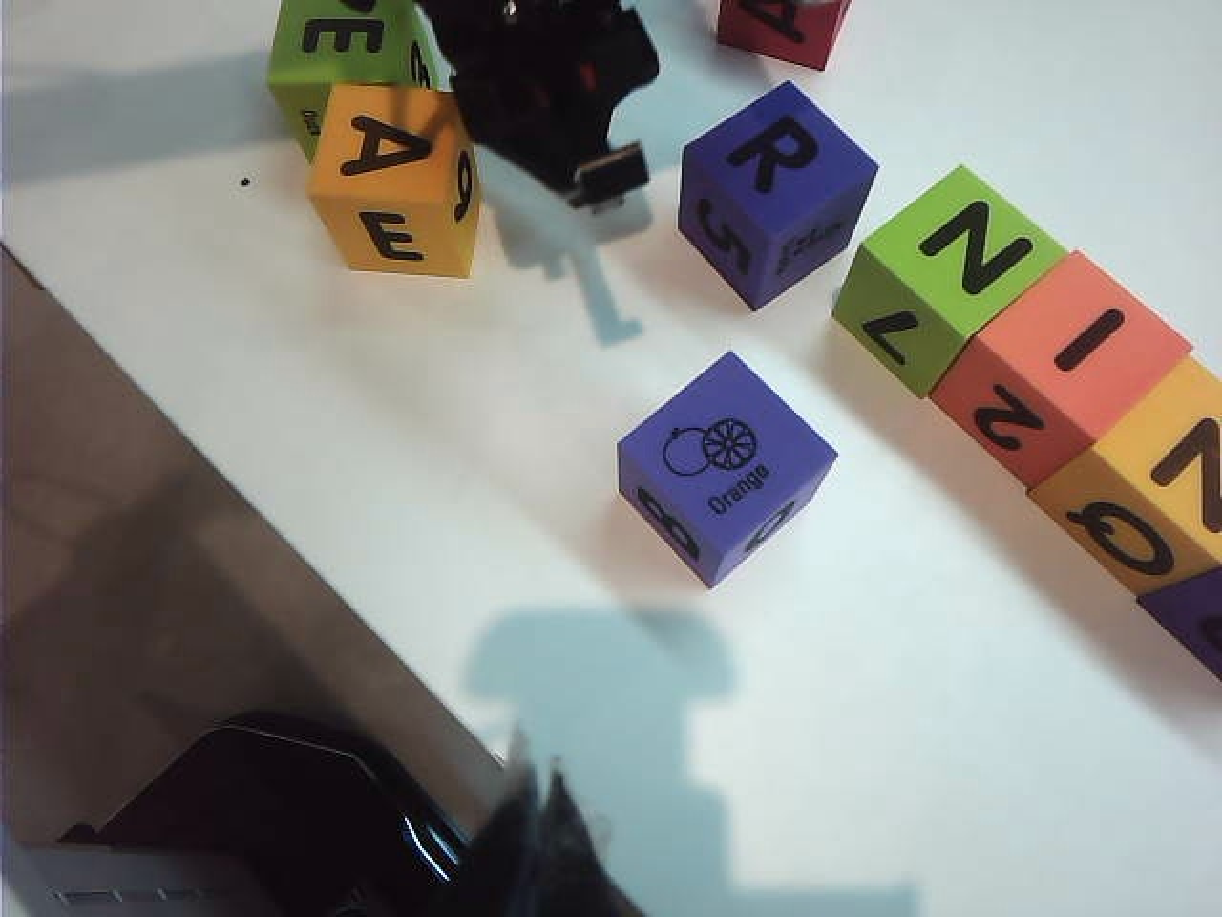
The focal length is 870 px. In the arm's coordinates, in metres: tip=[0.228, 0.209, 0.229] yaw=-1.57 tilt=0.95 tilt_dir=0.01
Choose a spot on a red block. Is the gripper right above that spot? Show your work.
Red block: pixel (804, 39)
Going straight down, the gripper lands at: (604, 812)
Gap right in the picture ~ 0.079 m
Gap up in the picture ~ 0.314 m
Picture right, in the arm's axes = (cos(yaw), sin(yaw)) = (cos(-1.57), sin(-1.57)) = (0.001, -1.000)
Picture up, in the arm's axes = (-sin(yaw), cos(yaw)) = (1.000, 0.001)
Move = gap right * picture right + gap up * picture up = 0.079 * (0.001, -1.000) + 0.314 * (1.000, 0.001) = (0.314, -0.079) m
Target = tip + move = (0.228, 0.209) + (0.314, -0.079) = (0.542, 0.130) m
Distance to move = sqrt(0.314**2 + (-0.079)**2) = 0.324 m
Lined up (within 0.02 m)? 0.324 >= 0.02, so no
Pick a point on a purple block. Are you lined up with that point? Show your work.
Purple block: pixel (722, 463)
Going straight down, the gripper lands at: (604, 812)
Gap right in the picture ~ 0.037 m
Gap up in the picture ~ 0.104 m
Picture right, in the arm's axes = (cos(yaw), sin(yaw)) = (cos(-1.57), sin(-1.57)) = (0.001, -1.000)
Picture up, in the arm's axes = (-sin(yaw), cos(yaw)) = (1.000, 0.001)
Move = gap right * picture right + gap up * picture up = 0.037 * (0.001, -1.000) + 0.104 * (1.000, 0.001) = (0.104, -0.037) m
Target = tip + move = (0.228, 0.209) + (0.104, -0.037) = (0.332, 0.172) m
Distance to move = sqrt(0.104**2 + (-0.037)**2) = 0.110 m
Lined up (within 0.02 m)? 0.110 >= 0.02, so no
